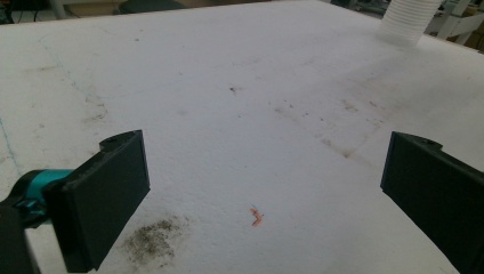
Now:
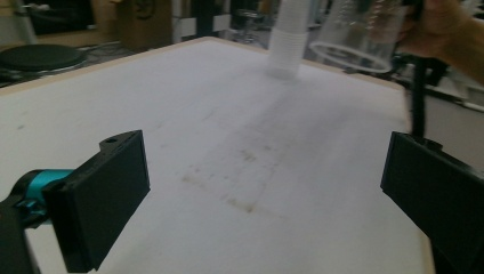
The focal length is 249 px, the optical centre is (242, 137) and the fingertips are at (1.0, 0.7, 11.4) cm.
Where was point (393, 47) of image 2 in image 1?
out of view
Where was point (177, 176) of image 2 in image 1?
[269, 106]
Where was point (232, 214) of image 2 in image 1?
[325, 153]
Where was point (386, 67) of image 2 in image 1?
out of view
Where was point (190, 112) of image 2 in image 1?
[288, 56]
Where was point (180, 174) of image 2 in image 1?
[273, 104]
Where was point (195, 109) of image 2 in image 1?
[294, 54]
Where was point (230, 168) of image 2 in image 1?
[327, 112]
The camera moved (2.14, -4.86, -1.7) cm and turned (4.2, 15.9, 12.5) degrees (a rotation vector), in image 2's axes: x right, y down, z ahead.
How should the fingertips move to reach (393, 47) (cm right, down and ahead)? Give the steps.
Same point in image 1: out of view, so can't triangulate
Estimated depth ~ 19.8 cm
Right of the camera ~ 12.2 cm
Down from the camera ~ -7.2 cm
From the fingertips = (right, down, depth) - fingertips = (12.2, -7.2, 19.8) - (1.0, 0.7, 11.4) = (11.2, -7.9, 8.4) cm
Between the fingers? no
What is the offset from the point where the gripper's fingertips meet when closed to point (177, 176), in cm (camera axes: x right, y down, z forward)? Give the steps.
Same point in image 1: (269, 106)
Lens distortion: small
With the camera's turn undone = (269, 106) rotated by (-4.2, -15.9, -12.5) degrees = (195, 127)
Shift in y = 127 - 176 = -49 px
Pixels from centre = 127 - 137 = -10 px
Depth = (focal length * move down - pixels from centre * move ahead) / shift = (249 * (-4.86) - (-10) * (-1.7)) / (-49) = (-1210.14 - 17) / (-49) = -1227.14 / (-49) = 25.0 cm
Right of the camera = (x - centre x) * depth / focal length = (177 - 242) * 25.0 / 249 = -6.5 cm
Down from the camera = (y - centre y) * depth / focal length = (176 - 137) * 25.0 / 249 = 3.9 cm
From the fingertips = (right, down, depth) - fingertips = (-6.5, 3.9, 25.0) - (1.0, 0.7, 11.4) = (-7.5, 3.2, 13.6) cm
Between the fingers? no
